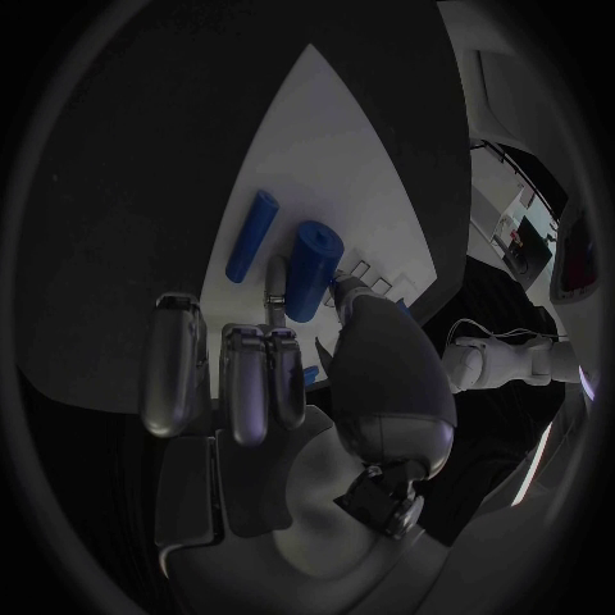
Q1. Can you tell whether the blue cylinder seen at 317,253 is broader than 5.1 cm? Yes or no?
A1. No

